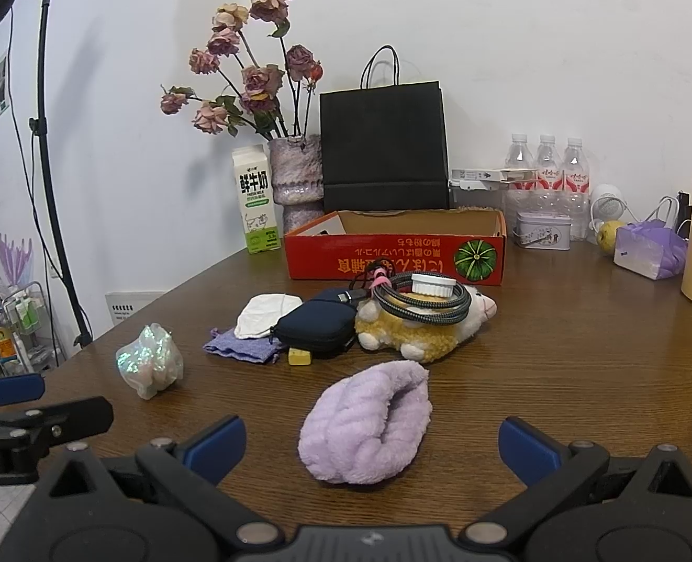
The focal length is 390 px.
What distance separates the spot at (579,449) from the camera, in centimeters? around 7.5 cm
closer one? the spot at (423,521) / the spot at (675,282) the spot at (423,521)
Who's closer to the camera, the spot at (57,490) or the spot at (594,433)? the spot at (57,490)
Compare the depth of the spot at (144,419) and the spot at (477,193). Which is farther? the spot at (477,193)
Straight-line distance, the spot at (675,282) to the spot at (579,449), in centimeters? around 62.1 cm
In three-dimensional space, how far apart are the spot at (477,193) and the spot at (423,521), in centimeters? around 64.9 cm
